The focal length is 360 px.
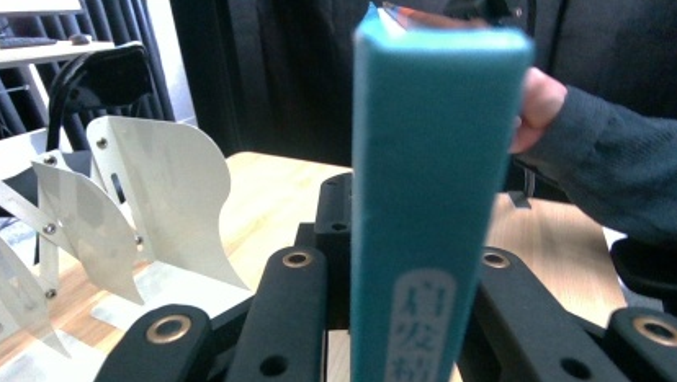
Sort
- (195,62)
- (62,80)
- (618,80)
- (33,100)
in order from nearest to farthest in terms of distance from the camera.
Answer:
(62,80) → (618,80) → (195,62) → (33,100)

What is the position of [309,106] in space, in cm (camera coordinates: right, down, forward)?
(-12.1, -35.9, 151.4)

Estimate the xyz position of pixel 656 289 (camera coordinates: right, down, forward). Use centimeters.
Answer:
(30.2, 9.4, 33.2)

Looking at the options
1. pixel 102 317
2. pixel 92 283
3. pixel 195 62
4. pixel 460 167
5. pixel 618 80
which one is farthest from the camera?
pixel 195 62

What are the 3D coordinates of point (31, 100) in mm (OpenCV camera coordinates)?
(-1384, -410, 1598)

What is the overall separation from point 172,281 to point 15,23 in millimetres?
1809

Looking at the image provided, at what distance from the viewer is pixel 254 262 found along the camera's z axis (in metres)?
0.403

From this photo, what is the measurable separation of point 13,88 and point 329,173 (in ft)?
5.621

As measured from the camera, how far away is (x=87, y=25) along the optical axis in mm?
1759

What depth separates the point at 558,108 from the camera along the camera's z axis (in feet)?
1.064

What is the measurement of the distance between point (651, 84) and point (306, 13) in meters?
1.109

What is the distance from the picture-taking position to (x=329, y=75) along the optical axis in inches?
55.04

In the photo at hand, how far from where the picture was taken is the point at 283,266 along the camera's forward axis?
0.240 feet

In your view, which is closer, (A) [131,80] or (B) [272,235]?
(B) [272,235]

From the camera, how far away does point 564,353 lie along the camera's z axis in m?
0.048

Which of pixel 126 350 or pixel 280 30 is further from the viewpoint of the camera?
pixel 280 30

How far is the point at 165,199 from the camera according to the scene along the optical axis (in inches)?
13.74

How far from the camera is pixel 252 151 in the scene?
1669 millimetres

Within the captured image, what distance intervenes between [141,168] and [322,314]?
0.343 meters

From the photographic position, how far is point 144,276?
38.4 centimetres

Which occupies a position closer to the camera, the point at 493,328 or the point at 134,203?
the point at 493,328

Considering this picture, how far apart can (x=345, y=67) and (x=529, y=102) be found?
1102mm

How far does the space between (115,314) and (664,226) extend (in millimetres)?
522
